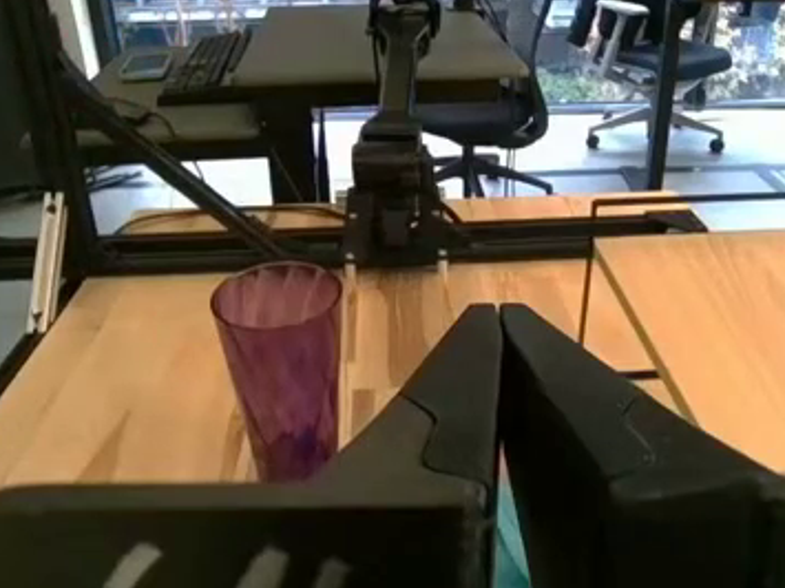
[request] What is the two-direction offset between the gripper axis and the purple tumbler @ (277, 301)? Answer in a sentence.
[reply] Move 12.6 centimeters to the left and 18.8 centimeters down.
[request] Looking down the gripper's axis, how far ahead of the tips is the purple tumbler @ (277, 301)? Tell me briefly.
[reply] 36.6 centimeters from the fingertips.
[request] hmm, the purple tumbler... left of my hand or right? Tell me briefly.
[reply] left
